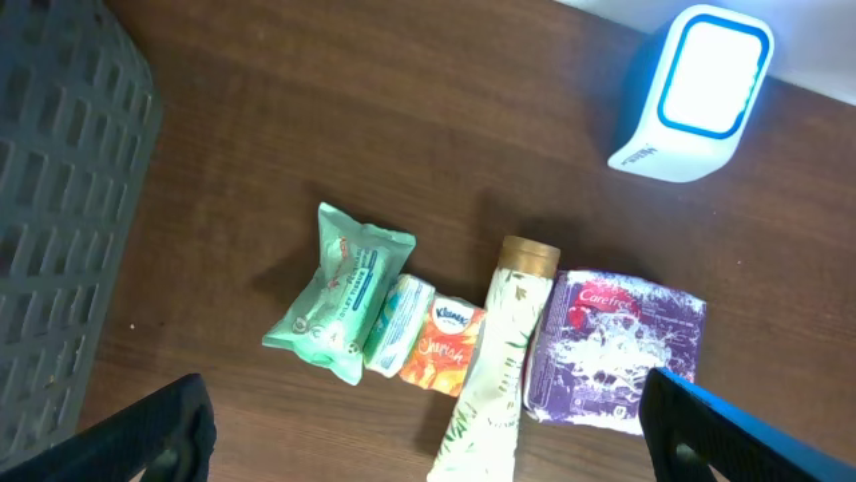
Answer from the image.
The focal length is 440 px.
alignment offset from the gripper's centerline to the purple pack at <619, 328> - right: 147 mm / down: 135 mm
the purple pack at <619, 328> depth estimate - 335 mm
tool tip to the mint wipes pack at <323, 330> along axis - 187 mm
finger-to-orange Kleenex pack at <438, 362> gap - 259 mm
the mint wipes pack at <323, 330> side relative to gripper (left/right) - left
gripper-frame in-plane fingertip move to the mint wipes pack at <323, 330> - left: 78 mm / down: 127 mm
